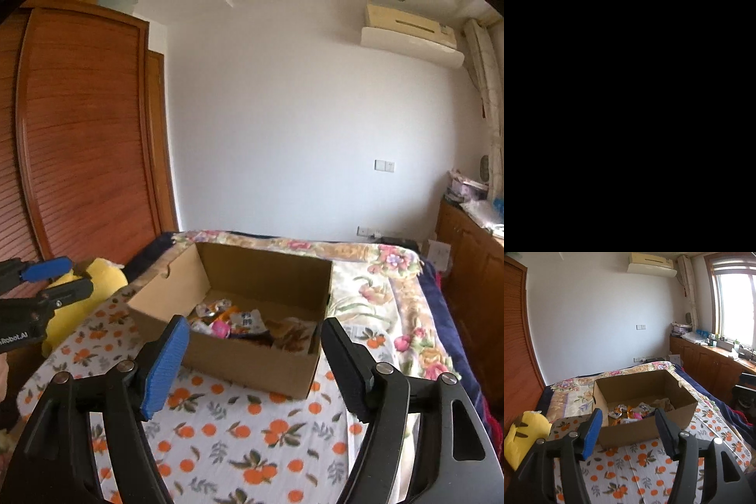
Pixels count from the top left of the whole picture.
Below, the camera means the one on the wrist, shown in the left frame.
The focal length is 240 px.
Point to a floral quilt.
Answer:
[385,280]

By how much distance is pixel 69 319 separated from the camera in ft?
1.833

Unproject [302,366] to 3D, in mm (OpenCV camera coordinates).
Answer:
(62, 141, 266)

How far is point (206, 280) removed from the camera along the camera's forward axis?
55.5cm

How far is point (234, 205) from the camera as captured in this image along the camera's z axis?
2195mm

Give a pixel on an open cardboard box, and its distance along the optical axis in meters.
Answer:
(246, 361), 0.294 meters

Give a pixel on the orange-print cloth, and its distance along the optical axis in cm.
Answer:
[261,434], 26.4 cm

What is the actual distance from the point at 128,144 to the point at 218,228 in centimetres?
145.0

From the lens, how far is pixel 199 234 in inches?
56.32

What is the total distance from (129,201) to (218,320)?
89.4 cm

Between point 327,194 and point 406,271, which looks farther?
point 327,194

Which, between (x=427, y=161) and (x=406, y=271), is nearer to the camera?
(x=406, y=271)

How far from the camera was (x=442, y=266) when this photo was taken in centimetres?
142.5

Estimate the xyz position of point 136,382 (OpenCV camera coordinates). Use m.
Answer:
(-0.039, 0.043, 0.064)

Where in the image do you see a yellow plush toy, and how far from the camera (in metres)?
(102, 283), 0.658 metres

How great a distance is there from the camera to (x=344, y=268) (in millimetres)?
1111

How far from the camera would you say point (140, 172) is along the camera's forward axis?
43.02 inches

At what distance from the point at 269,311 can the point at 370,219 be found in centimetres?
175.0

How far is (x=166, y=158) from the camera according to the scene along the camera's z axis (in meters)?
2.045

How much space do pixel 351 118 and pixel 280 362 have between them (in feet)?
6.244

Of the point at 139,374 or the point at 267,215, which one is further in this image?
the point at 267,215

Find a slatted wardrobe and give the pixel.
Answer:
(78,155)
